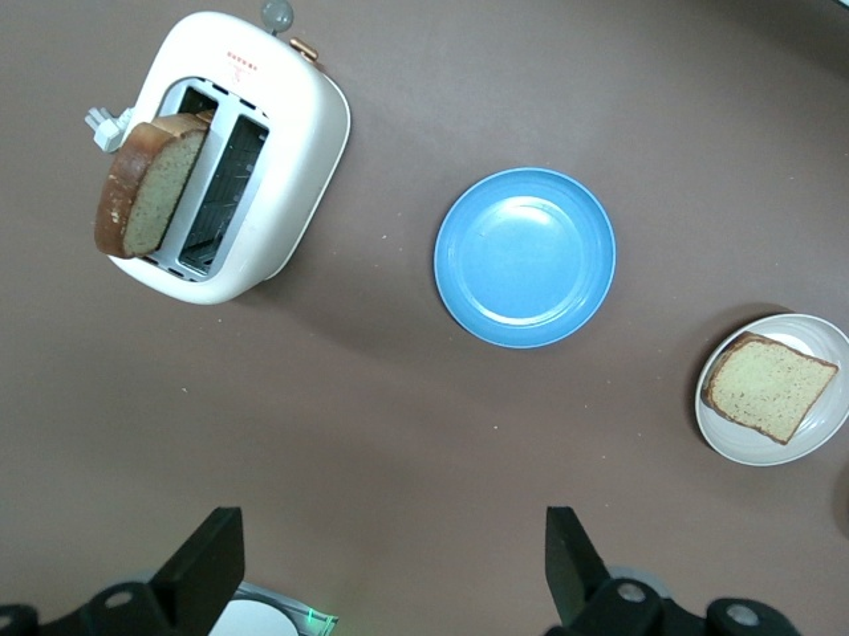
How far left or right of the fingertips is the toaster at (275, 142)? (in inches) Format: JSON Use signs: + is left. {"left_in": 4.2}
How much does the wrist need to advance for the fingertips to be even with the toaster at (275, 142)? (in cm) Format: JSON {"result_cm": 24.2}
